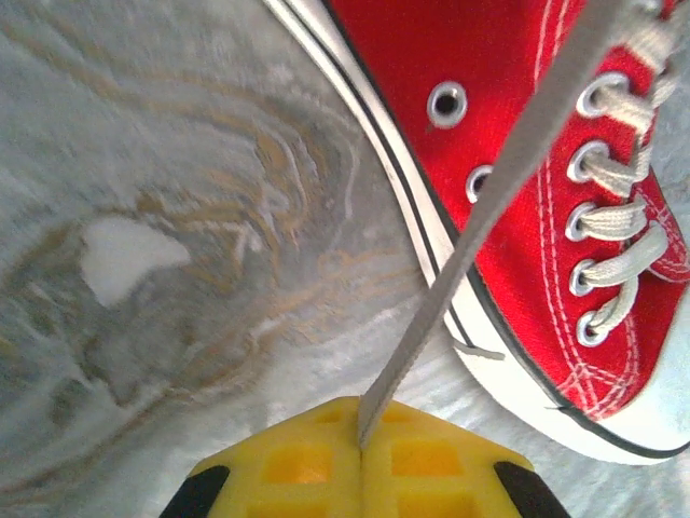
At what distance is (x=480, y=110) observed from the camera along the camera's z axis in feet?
0.277

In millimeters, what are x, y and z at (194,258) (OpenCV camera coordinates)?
(-37, 0, 101)

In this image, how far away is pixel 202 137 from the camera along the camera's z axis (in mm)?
99

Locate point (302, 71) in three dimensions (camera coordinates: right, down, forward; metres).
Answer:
(-0.012, -0.048, 0.109)

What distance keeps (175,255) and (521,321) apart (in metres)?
0.086

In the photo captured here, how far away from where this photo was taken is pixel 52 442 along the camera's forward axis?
9.1 cm

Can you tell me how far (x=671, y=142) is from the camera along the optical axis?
0.194 m

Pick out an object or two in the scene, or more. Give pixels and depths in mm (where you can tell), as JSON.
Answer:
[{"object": "flat white lace", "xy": [491, 194]}, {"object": "marbled tabletop", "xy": [162, 237], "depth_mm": 97}]

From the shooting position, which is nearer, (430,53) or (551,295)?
(430,53)

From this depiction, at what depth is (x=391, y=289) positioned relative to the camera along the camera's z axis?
128 millimetres

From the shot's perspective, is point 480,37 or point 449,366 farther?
point 449,366

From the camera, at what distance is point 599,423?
4.69 inches

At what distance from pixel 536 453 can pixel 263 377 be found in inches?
4.83

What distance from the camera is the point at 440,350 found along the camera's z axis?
140 millimetres

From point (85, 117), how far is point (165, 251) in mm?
32

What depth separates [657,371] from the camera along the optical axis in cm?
12.0

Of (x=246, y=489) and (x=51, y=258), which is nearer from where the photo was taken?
(x=246, y=489)

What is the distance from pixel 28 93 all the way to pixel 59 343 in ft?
0.169
